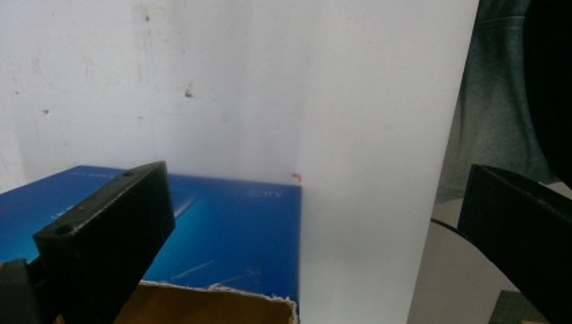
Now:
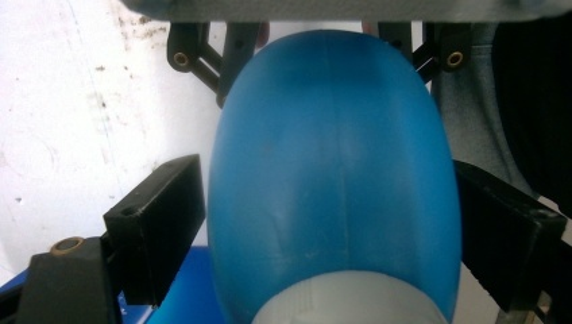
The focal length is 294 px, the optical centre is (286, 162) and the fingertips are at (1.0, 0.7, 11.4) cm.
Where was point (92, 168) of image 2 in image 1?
[125, 84]
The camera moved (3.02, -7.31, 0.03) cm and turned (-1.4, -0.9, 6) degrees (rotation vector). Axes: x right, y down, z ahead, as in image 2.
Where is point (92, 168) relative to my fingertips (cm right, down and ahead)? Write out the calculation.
In image 1: (125, 84)
Lens distortion: small
With the camera's turn undone = (125, 84) rotated by (1.4, 0.9, -6) degrees = (122, 94)
Disparity in y = 94 - 168 = -74 px
Pixels from centre = 94 - 162 = -68 px
Depth = (focal length · move down - pixels from centre · move ahead) / disparity = (294 · (-7.31) - (-68) · 0.03) / (-74) = (-2149.14 - (-2.04)) / (-74) = -2147.1 / (-74) = 29.0 cm
Right of the camera ≈ -19.3 cm
Down from the camera ≈ 0.6 cm
From the fingertips = (right, down, depth) - fingertips = (-19.3, 0.6, 29.0) - (1.0, 0.7, 11.4) = (-20.3, -0.1, 17.6) cm
Between the fingers? no
